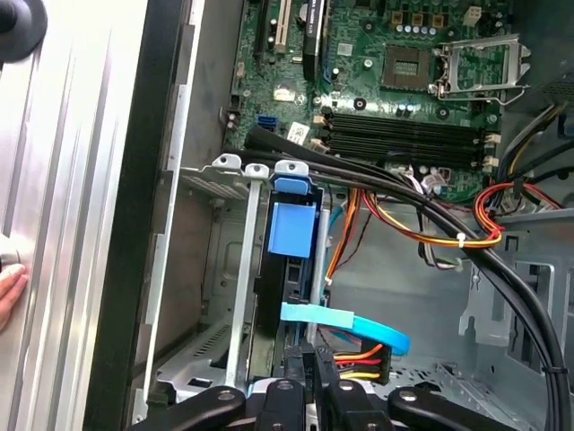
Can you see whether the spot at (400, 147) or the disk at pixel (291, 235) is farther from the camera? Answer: The spot at (400, 147) lies farther out.
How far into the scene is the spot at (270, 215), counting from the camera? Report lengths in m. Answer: I'd estimate 0.187 m.
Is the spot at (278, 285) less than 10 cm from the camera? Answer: Nope.
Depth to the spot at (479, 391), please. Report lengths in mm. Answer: The camera is 282 mm from the spot at (479, 391).
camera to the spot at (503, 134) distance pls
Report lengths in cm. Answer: It's roughly 32.5 cm from the lens.
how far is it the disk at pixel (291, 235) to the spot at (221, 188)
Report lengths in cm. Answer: I get 9.7 cm.
